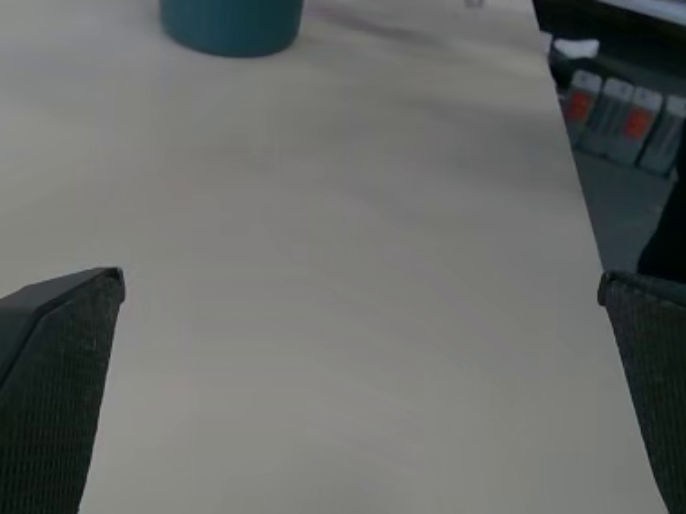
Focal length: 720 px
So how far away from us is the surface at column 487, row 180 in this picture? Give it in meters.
0.312 m.
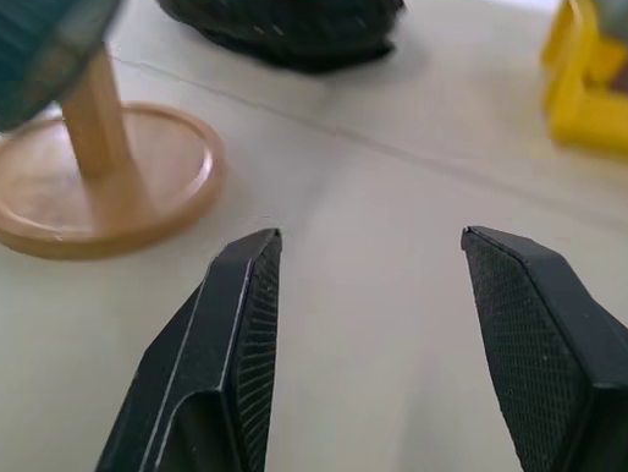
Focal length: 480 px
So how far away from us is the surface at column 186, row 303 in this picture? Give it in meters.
0.072 m.
